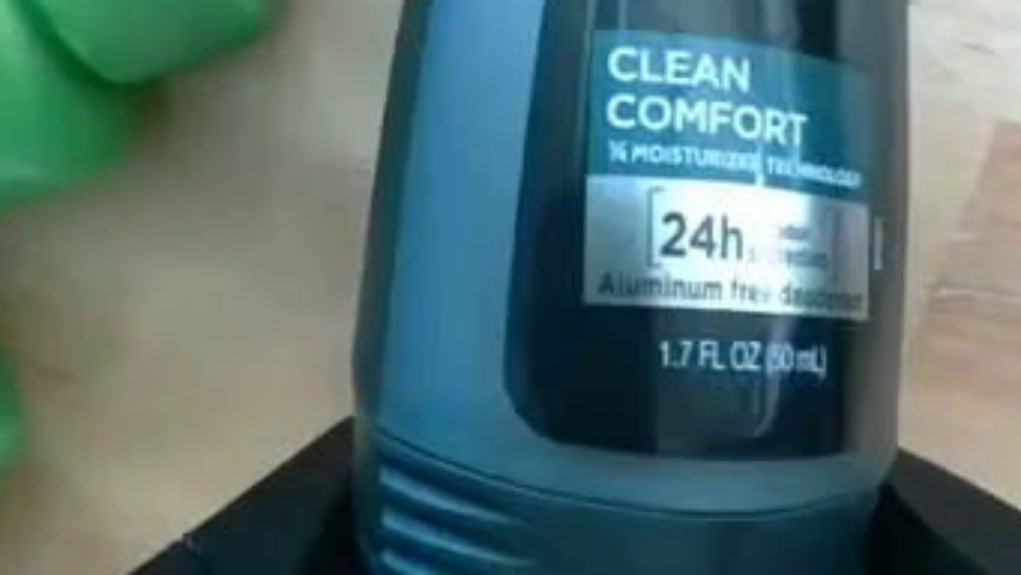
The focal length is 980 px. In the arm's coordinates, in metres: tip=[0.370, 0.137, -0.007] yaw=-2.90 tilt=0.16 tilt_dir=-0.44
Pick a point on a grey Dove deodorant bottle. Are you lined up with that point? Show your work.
Grey Dove deodorant bottle: at (639, 244)
Where the gripper would land: (604, 469)
Error right in the picture: about 0.003 m
Error up in the picture: about 0.032 m
Picture right, in the arm's axes = (cos(yaw), sin(yaw)) = (cos(-2.90), sin(-2.90)) = (-0.971, -0.239)
Picture up, in the arm's axes = (-sin(yaw), cos(yaw)) = (0.239, -0.971)
Move = error right * picture right + error up * picture up = 0.003 * (-0.971, -0.239) + 0.032 * (0.239, -0.971) = (0.005, -0.032) m
Goal = tip + move = (0.370, 0.137) + (0.005, -0.032) = (0.375, 0.105) m
Distance to move = sqrt(0.005^2 + (-0.032)^2) = 0.032 m
Lined up (within 0.02 m)? 0.032 >= 0.02, so no
